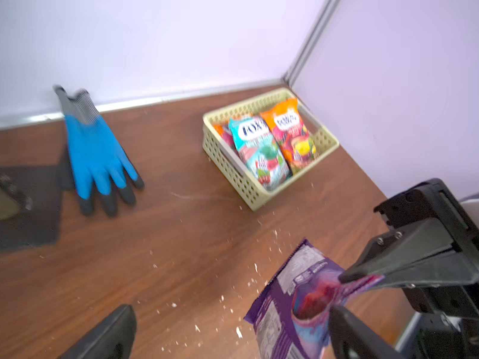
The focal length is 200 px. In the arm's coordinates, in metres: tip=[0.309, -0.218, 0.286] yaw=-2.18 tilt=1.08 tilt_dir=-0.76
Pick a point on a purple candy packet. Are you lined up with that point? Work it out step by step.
Purple candy packet: pixel (289, 312)
Where the gripper would land if lowered straight down: (180, 329)
Error right in the image ≈ 0.079 m
Error up in the image ≈ 0.007 m
Image right, in the arm's axes = (cos(yaw), sin(yaw)) = (cos(-2.18), sin(-2.18)) = (-0.572, -0.820)
Image up, in the arm's axes = (-sin(yaw), cos(yaw)) = (0.820, -0.572)
Move = error right · image right + error up · image up = 0.079 · (-0.572, -0.820) + 0.007 · (0.820, -0.572) = (-0.039, -0.069) m
Target = tip + move = (0.309, -0.218) + (-0.039, -0.069) = (0.270, -0.287) m
Length of the move = √((-0.039)² + (-0.069)²) = 0.079 m
Lined up (within 0.02 m)? 0.079 ≥ 0.02, so no
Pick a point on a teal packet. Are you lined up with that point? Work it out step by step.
Teal packet: pixel (255, 142)
Where the gripper would land if lowered straight down: (180, 329)
Error right in the image ≈ 0.106 m
Error up in the image ≈ 0.307 m
Image right, in the arm's axes = (cos(yaw), sin(yaw)) = (cos(-2.18), sin(-2.18)) = (-0.572, -0.820)
Image up, in the arm's axes = (-sin(yaw), cos(yaw)) = (0.820, -0.572)
Move = error right · image right + error up · image up = 0.106 · (-0.572, -0.820) + 0.307 · (0.820, -0.572) = (0.191, -0.263) m
Target = tip + move = (0.309, -0.218) + (0.191, -0.263) = (0.500, -0.481) m
Length of the move = √(0.191² + (-0.263)²) = 0.325 m
Lined up (within 0.02 m)? 0.325 ≥ 0.02, so no
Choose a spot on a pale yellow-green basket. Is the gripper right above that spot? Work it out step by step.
Pale yellow-green basket: pixel (221, 153)
Where the gripper would land if lowered straight down: (180, 329)
Error right in the image ≈ 0.041 m
Error up in the image ≈ 0.294 m
Image right, in the arm's axes = (cos(yaw), sin(yaw)) = (cos(-2.18), sin(-2.18)) = (-0.572, -0.820)
Image up, in the arm's axes = (-sin(yaw), cos(yaw)) = (0.820, -0.572)
Move = error right · image right + error up · image up = 0.041 · (-0.572, -0.820) + 0.294 · (0.820, -0.572) = (0.218, -0.202) m
Target = tip + move = (0.309, -0.218) + (0.218, -0.202) = (0.527, -0.420) m
Length of the move = √(0.218² + (-0.202)²) = 0.297 m
Lined up (within 0.02 m)? 0.297 ≥ 0.02, so no
